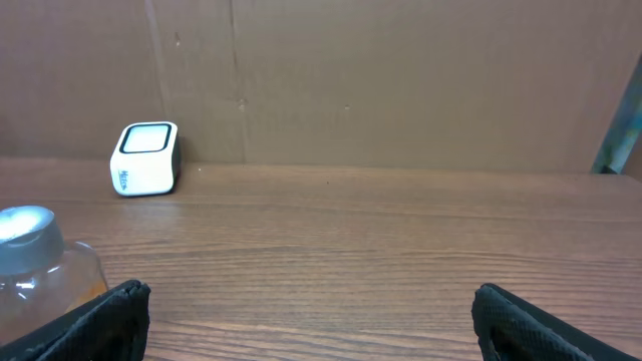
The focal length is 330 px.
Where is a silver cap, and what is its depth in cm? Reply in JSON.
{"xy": [32, 245], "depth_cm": 16.5}
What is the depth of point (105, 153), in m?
0.663
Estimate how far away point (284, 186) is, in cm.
55.7
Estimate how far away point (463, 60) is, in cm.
54.3
